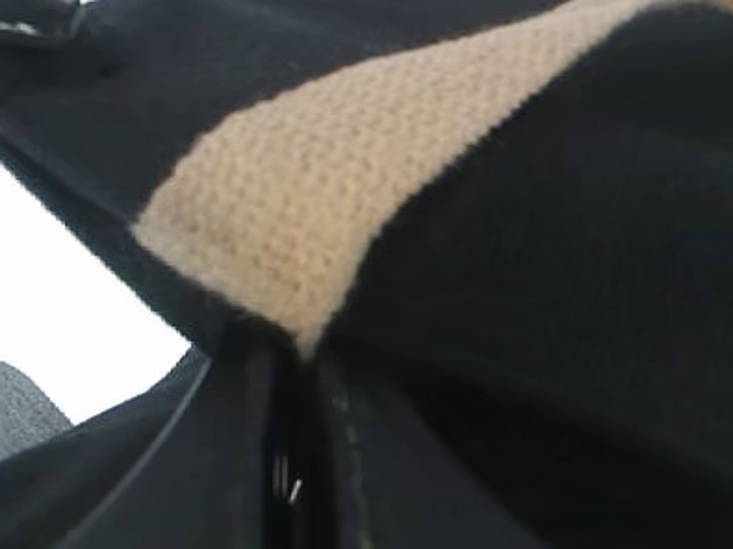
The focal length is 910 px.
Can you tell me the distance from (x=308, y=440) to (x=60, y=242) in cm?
26.1

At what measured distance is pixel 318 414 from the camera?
0.097m

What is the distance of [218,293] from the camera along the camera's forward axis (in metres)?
0.100

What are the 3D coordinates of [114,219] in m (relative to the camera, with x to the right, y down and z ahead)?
(-0.029, -0.006, 0.104)

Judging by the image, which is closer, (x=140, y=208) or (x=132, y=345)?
(x=140, y=208)

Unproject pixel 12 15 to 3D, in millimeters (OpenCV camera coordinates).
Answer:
(-47, -34, 116)

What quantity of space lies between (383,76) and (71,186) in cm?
4.0

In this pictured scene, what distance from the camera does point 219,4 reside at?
13.7 cm

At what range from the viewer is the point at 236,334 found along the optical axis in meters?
0.108

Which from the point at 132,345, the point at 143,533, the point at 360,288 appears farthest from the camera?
the point at 132,345

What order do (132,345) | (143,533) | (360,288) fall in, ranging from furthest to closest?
1. (132,345)
2. (360,288)
3. (143,533)

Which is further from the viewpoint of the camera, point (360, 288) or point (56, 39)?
point (56, 39)

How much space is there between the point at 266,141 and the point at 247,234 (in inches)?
0.46

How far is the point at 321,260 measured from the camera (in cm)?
9.4

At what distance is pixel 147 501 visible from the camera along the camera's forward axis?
7.7 cm

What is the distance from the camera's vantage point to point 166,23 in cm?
13.1

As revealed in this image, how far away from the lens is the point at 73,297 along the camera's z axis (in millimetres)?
342

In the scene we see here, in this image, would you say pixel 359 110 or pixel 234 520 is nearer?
pixel 234 520

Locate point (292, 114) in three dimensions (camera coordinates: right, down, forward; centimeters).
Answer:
(-0.9, -1.9, 10.5)

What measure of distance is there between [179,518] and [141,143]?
48mm

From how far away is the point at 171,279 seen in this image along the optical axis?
0.346ft

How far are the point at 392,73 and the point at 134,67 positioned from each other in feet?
0.119

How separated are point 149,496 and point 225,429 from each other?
0.012m
